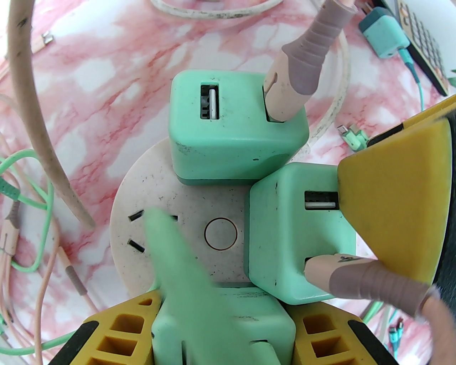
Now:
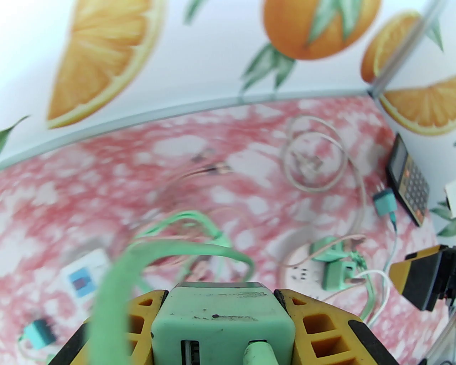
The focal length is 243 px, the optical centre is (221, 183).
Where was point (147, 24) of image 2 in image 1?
out of view
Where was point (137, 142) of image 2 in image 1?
out of view
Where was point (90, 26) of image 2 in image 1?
out of view
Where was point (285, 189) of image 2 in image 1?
[154, 27]
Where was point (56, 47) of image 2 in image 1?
out of view
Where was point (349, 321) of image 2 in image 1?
on the gripper
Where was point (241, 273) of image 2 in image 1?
[73, 233]
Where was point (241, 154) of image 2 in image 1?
[75, 11]
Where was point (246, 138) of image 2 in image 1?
out of view
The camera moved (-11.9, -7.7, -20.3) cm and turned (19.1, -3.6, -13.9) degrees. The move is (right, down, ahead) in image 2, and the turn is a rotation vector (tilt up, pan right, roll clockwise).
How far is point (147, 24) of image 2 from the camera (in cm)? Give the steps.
Match in image 1: out of view, so can't triangulate
Estimated depth: about 25.2 cm
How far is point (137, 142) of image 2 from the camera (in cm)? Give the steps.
Match in image 1: out of view, so can't triangulate
Estimated depth: about 37.2 cm
